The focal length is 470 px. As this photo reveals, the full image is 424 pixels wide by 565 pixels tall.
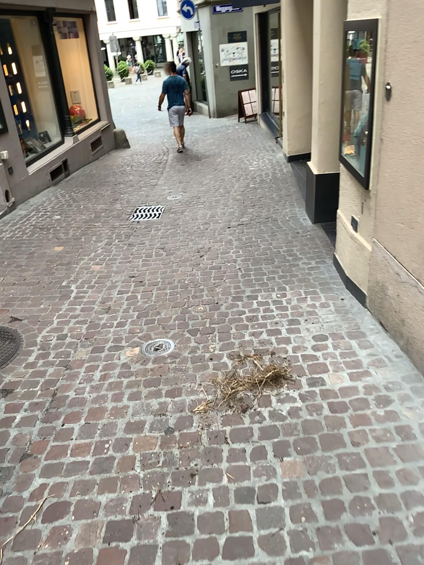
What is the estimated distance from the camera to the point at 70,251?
458 cm

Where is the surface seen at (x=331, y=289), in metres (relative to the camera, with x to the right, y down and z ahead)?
(0.87, 0.09, 3.40)

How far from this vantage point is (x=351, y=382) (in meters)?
2.36

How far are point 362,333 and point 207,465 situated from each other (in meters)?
1.29

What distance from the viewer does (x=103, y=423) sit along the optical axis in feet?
7.52

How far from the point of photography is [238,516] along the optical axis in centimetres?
173

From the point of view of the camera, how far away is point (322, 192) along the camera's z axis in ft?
14.8

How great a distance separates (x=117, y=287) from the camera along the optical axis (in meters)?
3.78

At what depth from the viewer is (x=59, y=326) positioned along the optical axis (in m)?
3.25

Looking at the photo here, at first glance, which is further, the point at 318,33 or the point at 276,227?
the point at 276,227

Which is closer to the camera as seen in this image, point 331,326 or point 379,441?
point 379,441

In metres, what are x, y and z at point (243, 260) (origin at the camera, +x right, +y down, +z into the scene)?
(0.27, -0.14, 4.04)

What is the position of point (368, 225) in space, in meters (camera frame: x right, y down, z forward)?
(0.94, -0.31, 2.82)

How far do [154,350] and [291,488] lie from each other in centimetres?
128

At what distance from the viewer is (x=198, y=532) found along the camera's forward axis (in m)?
1.69

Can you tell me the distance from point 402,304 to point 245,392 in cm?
94

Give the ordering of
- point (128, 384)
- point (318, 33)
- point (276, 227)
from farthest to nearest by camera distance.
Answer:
point (276, 227), point (318, 33), point (128, 384)

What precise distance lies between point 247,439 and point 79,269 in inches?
102

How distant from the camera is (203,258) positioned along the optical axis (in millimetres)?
4172

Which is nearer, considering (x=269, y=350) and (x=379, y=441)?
(x=379, y=441)

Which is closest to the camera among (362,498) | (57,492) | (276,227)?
(362,498)

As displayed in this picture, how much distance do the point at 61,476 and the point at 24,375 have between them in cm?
91

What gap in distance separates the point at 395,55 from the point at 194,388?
6.22ft
